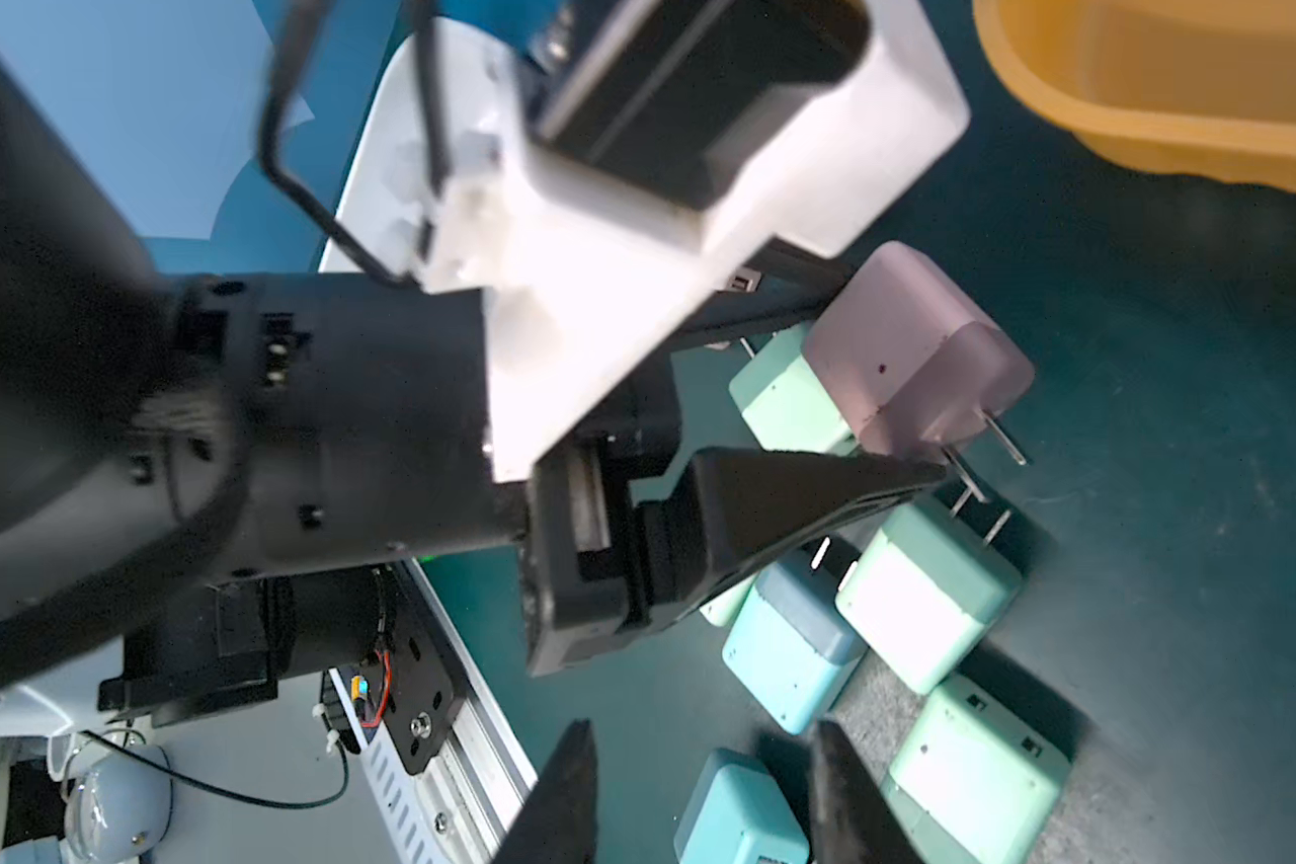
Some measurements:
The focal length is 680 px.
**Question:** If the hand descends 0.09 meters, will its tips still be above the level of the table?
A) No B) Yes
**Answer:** B)

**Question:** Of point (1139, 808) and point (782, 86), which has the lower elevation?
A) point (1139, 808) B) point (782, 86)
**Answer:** A)

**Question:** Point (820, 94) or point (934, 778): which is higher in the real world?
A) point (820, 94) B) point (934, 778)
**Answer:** A)

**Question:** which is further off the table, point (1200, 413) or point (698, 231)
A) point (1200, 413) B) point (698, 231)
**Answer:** B)

